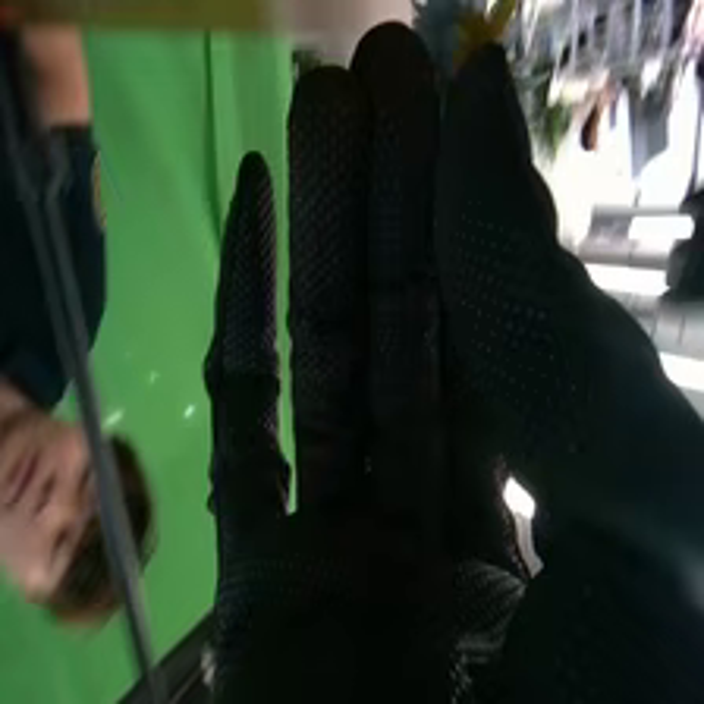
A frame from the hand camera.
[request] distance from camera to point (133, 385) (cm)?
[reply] 105.2 centimeters
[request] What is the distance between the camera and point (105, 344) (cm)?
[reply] 98.9 centimeters
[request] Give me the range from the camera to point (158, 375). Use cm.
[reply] 110.7 centimeters
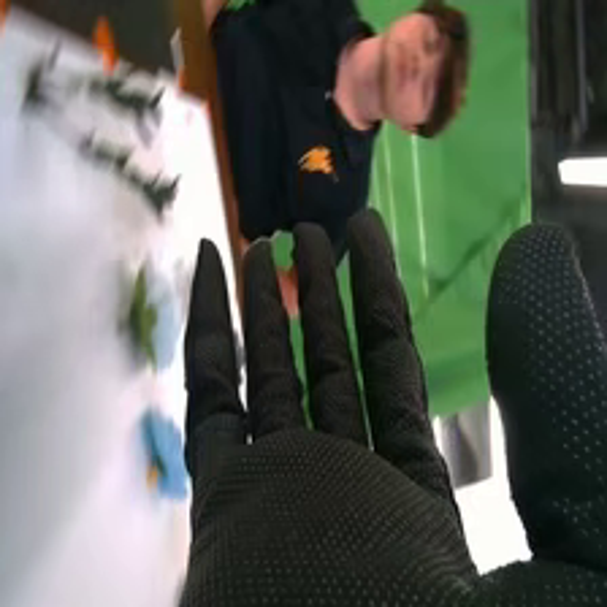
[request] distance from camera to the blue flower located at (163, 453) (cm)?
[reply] 22.7 centimeters
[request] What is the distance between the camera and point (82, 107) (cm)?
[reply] 20.2 centimeters
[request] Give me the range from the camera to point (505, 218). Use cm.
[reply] 128.6 centimeters
